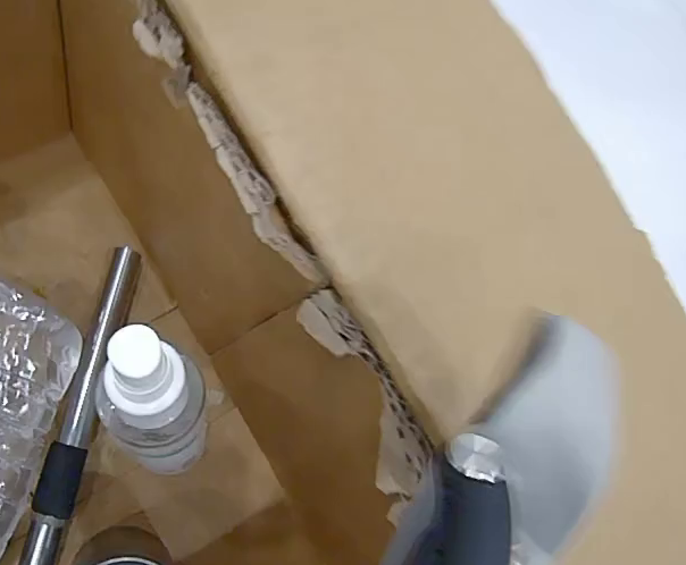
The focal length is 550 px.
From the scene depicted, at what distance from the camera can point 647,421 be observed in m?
0.179

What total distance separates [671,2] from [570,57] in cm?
47.5

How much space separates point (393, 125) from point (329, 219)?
40 millimetres

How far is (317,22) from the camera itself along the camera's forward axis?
17.0cm

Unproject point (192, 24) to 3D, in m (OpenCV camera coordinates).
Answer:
(-0.043, -0.072, 0.151)

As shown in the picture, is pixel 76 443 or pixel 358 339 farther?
pixel 76 443

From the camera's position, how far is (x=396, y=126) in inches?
6.71

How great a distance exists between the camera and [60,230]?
10.52 inches

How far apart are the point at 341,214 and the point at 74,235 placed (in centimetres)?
18.3

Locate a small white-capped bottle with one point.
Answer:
(142,402)

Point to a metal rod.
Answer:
(100, 355)

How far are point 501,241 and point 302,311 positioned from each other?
6.4 centimetres

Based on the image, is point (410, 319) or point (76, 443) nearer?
point (410, 319)

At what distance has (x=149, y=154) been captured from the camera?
0.209 m

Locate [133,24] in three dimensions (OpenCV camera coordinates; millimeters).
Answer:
(-65, -79, 163)

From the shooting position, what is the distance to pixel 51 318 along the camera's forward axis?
0.783 ft

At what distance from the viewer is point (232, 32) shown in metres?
0.155

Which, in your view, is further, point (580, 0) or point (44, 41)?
point (580, 0)

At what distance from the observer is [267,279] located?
0.586 ft
